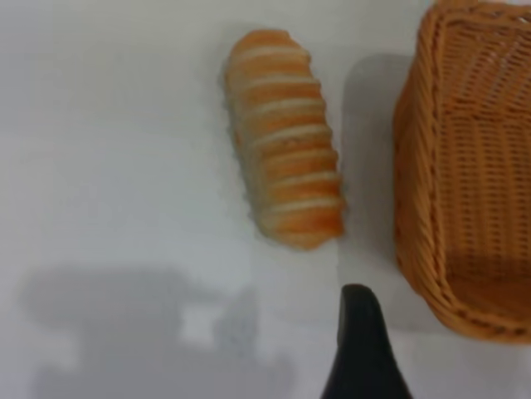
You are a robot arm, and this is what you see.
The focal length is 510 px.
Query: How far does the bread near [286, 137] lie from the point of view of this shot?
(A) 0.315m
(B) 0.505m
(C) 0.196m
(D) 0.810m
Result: (A) 0.315m
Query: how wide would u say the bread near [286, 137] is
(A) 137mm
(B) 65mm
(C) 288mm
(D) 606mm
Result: (B) 65mm
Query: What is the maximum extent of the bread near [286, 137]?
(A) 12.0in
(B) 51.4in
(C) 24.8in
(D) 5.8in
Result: (D) 5.8in
